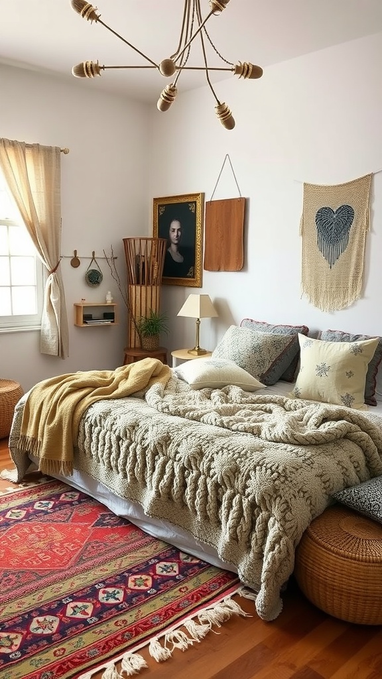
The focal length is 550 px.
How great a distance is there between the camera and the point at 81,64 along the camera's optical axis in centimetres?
227

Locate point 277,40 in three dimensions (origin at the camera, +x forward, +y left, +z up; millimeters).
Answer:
(3484, -552, 1910)

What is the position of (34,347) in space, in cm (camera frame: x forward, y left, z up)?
(453, 130, -7)

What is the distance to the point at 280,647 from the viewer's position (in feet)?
6.21

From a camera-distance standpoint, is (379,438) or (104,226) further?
(104,226)

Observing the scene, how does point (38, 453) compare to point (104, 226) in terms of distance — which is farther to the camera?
point (104, 226)

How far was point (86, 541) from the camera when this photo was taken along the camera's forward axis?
2.56 metres

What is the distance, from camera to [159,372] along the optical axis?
328cm

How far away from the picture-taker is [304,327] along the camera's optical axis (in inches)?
149

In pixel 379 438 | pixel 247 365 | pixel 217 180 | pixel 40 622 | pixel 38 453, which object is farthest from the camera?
pixel 217 180

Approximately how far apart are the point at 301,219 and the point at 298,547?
8.09ft

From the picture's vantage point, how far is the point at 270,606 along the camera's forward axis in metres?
1.98

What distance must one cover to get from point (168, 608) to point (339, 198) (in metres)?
2.70

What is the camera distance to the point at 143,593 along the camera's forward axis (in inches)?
85.6

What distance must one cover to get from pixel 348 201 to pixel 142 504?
91.7 inches

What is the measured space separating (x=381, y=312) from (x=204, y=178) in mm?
1973

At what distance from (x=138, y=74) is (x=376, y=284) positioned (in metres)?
2.44

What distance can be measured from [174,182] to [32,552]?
3.44 meters

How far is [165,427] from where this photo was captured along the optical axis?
8.13 ft

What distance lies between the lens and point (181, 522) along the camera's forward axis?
2.38 m

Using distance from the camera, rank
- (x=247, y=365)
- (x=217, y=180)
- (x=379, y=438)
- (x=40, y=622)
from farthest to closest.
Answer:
(x=217, y=180), (x=247, y=365), (x=379, y=438), (x=40, y=622)

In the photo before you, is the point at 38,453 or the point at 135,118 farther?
the point at 135,118

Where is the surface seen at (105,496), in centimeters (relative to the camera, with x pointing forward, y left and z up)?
(285, 44, -82)
